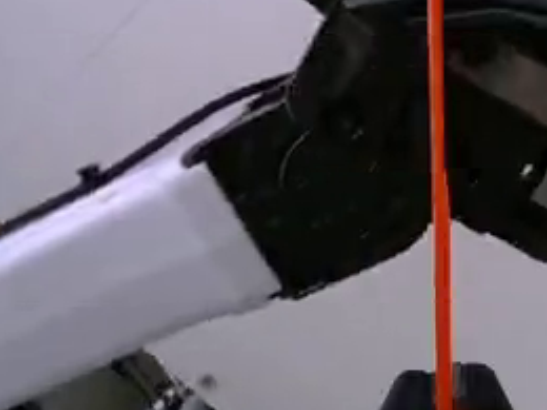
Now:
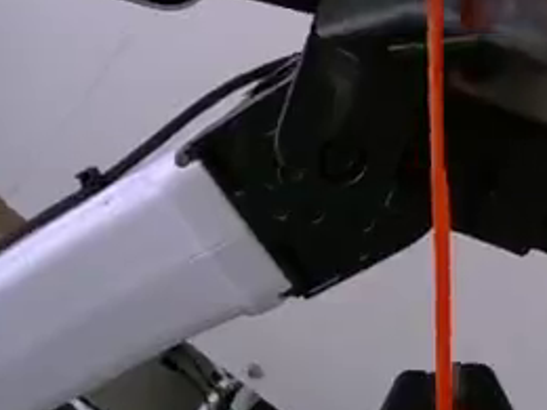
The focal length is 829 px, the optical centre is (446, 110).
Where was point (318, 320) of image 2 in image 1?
[285, 333]
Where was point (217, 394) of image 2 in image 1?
[164, 402]
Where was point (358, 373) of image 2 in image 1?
[311, 388]
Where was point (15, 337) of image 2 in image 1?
out of view
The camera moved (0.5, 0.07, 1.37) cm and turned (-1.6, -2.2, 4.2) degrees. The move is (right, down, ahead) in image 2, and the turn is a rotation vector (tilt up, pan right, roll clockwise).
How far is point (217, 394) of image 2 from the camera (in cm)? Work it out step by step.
Match in image 1: (164, 402)
Lens distortion: small
With the camera's turn undone = (164, 402) rotated by (1.6, 2.2, -4.2) degrees = (222, 391)
Parallax in x = 222 - 217 = 5 px, too small to triangulate
Depth: about 197.0 cm
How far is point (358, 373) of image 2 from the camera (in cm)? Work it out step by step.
Match in image 1: (311, 388)
Lens distortion: small
With the camera's turn undone = (311, 388) rotated by (1.6, 2.2, -4.2) degrees = (364, 369)
Parallax in x = 364 - 358 = 6 px, too small to triangulate
Depth: about 86.0 cm
